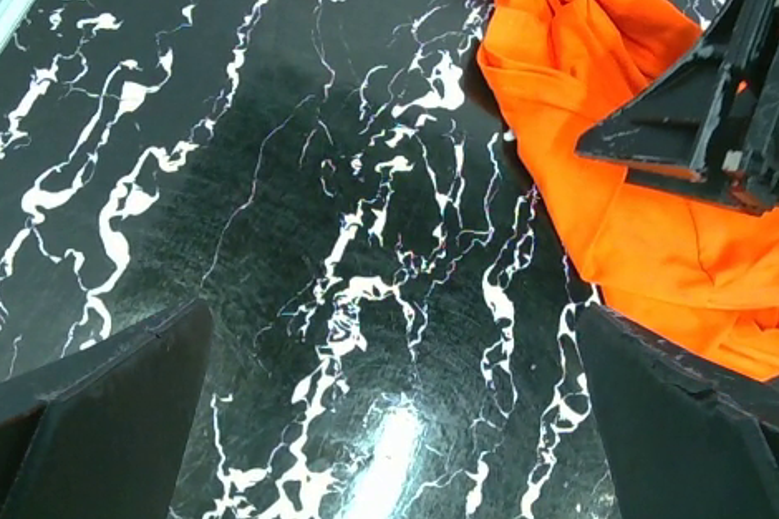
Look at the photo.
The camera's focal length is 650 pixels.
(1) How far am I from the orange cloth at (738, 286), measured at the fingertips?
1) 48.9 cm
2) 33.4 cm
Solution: 2) 33.4 cm
